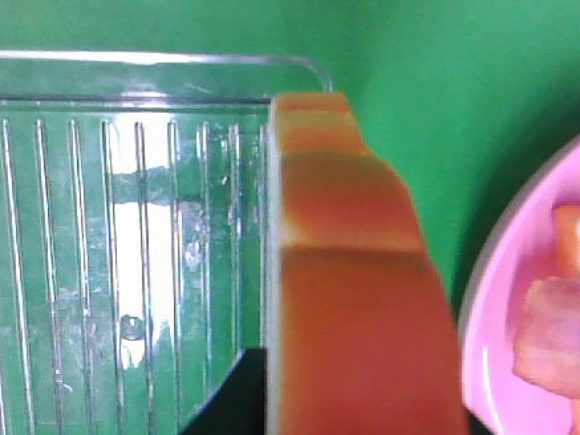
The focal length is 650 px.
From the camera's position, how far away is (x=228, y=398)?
0.096 m

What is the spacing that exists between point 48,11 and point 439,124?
142 millimetres

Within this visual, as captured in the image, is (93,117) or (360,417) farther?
(93,117)

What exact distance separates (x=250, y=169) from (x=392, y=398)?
184 mm

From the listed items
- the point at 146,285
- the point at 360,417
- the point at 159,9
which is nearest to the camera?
the point at 360,417

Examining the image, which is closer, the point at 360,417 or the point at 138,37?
the point at 360,417

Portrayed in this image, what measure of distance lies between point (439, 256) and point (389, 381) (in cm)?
20.1

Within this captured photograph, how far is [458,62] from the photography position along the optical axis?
0.240 m

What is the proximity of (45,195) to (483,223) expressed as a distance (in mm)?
163

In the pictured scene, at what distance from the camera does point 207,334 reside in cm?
25.3

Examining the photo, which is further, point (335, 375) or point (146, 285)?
point (146, 285)

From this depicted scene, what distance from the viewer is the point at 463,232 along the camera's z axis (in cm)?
25.5

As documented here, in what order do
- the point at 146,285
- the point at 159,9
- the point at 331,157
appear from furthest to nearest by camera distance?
the point at 146,285, the point at 159,9, the point at 331,157

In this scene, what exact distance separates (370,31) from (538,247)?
4.12 inches

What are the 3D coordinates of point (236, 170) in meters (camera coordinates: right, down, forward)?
(-0.019, -0.017, 0.240)

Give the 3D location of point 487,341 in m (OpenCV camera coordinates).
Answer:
(0.074, 0.047, 0.243)

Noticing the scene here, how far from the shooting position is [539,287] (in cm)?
23.6

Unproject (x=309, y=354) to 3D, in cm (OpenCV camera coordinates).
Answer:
(0.2, 1.3, 6.3)

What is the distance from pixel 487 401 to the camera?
24.6 cm

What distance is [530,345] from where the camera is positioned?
0.241 m

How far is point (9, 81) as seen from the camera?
0.746 feet

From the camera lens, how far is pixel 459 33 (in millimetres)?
237

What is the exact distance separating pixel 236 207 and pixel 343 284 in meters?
0.176
